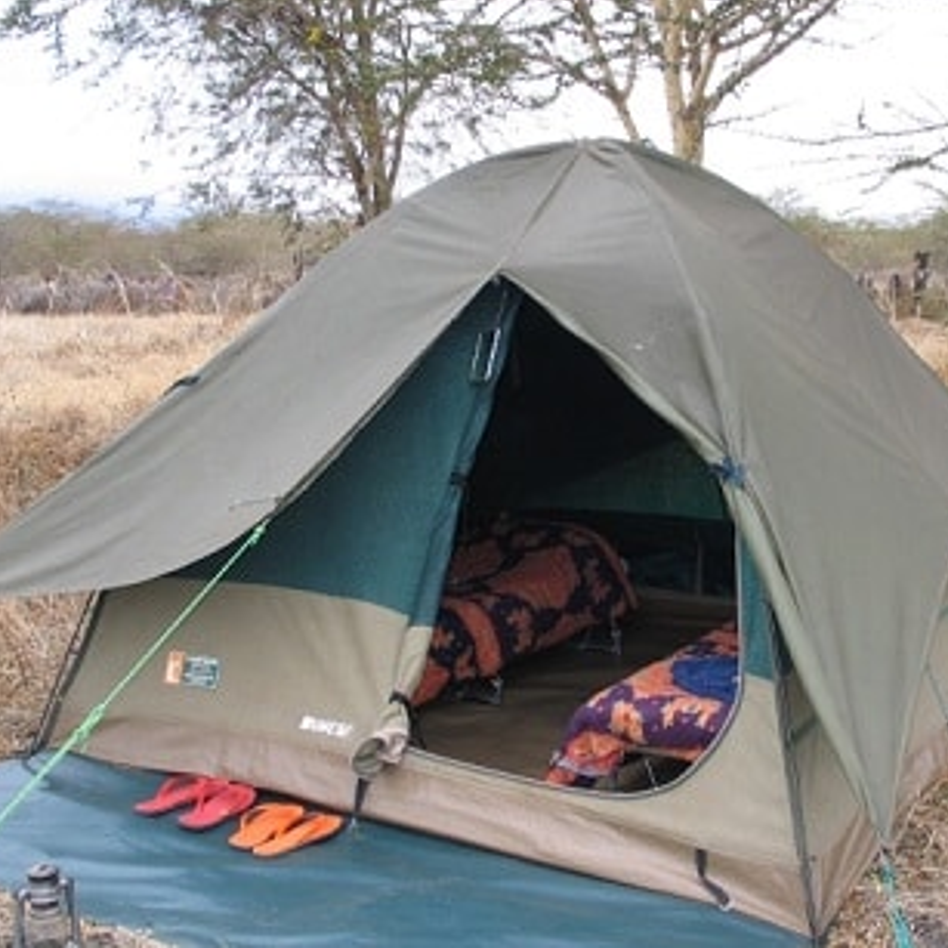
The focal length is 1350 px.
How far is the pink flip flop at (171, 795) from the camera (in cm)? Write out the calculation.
Opposite edges: (135, 804), (219, 780)
True size ≈ 20.6 cm
Apparent size = √((219 - 135)² + (804 - 780)²) = 87 px
Depth = focal length · true size / apparent size = 1350 · 20.6 / 87 = 319.7 cm
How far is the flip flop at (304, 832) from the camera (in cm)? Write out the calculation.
Opposite edges: (252, 854), (344, 817)
True size ≈ 22.3 cm
Apparent size = √((344 - 252)² + (854 - 817)²) = 99 px
Depth = focal length · true size / apparent size = 1350 · 22.3 / 99 = 304.1 cm
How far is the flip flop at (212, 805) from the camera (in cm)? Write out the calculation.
Opposite edges: (240, 782), (193, 831)
True size ≈ 15.8 cm
Apparent size = √((240 - 193)² + (831 - 782)²) = 68 px
Depth = focal length · true size / apparent size = 1350 · 15.8 / 68 = 313.7 cm
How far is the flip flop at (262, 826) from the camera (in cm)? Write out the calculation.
Opposite edges: (229, 845), (300, 804)
True size ≈ 18.7 cm
Apparent size = √((300 - 229)² + (845 - 804)²) = 82 px
Depth = focal length · true size / apparent size = 1350 · 18.7 / 82 = 307.9 cm
